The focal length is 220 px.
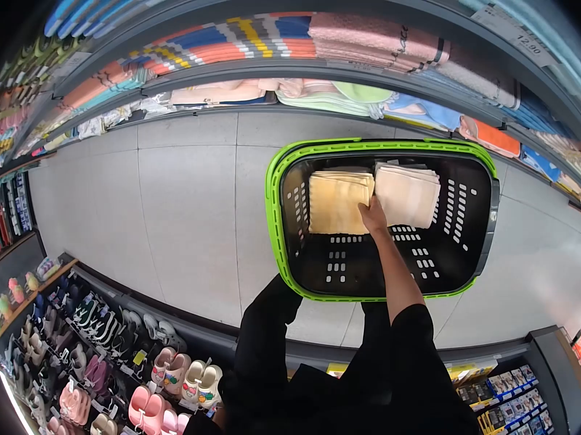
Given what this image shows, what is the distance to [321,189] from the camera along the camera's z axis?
61.9 centimetres

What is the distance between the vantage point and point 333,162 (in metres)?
0.779

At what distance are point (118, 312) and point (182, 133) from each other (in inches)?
62.32

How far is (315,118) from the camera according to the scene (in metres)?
0.756

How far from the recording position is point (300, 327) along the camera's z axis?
1.132 meters

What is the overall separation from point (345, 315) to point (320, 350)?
35.6 cm

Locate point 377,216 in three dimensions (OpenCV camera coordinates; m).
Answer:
(0.219, -0.004, 0.528)

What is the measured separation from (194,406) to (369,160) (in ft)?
4.449

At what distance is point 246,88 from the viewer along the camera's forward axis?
530 mm

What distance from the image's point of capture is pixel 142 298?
133.6 centimetres

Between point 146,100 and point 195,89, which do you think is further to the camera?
point 146,100

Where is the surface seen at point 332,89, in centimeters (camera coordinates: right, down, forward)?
(10.5, -34.0, 50.7)

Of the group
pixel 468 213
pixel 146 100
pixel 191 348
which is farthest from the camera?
pixel 191 348

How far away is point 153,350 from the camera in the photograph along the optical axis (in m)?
1.011

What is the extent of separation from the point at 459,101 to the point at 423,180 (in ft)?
0.894

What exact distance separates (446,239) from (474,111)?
37.3cm

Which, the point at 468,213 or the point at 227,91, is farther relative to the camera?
the point at 227,91

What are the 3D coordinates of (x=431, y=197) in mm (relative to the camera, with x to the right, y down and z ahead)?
(411, -66, 554)

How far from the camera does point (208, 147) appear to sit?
873 millimetres

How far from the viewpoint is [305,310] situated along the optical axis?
1084 mm

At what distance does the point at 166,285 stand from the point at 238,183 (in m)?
0.890

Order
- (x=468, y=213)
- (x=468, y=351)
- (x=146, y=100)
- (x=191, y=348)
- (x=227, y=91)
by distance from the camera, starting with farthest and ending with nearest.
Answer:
(x=191, y=348) → (x=468, y=351) → (x=146, y=100) → (x=227, y=91) → (x=468, y=213)

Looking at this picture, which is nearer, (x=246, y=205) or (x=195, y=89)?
(x=195, y=89)
